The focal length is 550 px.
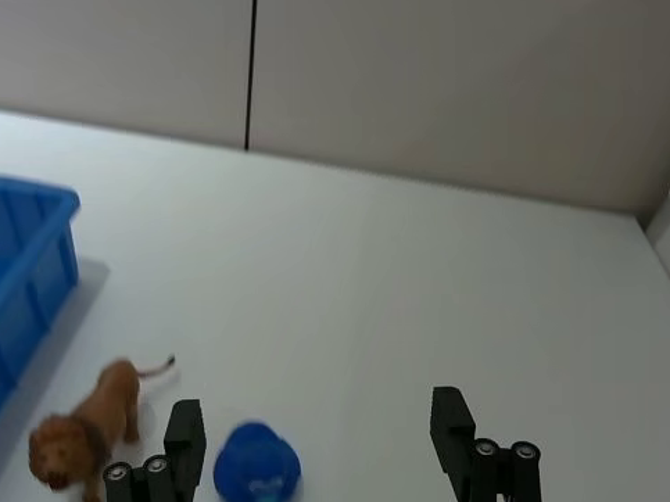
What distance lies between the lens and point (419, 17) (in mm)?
495

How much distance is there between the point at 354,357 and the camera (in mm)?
384

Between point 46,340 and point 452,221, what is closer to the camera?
point 46,340

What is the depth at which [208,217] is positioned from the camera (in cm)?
48.3

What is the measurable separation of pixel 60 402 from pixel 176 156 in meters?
0.30

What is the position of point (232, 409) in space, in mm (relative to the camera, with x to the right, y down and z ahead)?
(-64, 100, 335)

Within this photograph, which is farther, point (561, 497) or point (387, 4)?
point (387, 4)

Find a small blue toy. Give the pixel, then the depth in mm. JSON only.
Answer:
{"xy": [257, 465], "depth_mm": 268}

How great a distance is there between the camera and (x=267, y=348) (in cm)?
37.7

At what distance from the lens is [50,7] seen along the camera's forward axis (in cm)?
50.4

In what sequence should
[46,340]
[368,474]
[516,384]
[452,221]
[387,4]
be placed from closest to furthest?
[368,474]
[46,340]
[516,384]
[387,4]
[452,221]

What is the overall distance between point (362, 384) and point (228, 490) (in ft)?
0.40

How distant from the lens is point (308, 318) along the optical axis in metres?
0.41

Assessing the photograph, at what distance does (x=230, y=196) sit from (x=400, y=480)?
0.991 feet

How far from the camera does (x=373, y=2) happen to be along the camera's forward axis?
490 mm

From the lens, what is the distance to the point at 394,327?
413 millimetres

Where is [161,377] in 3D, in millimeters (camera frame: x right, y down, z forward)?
(-112, 82, 344)

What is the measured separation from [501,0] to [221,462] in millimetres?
432
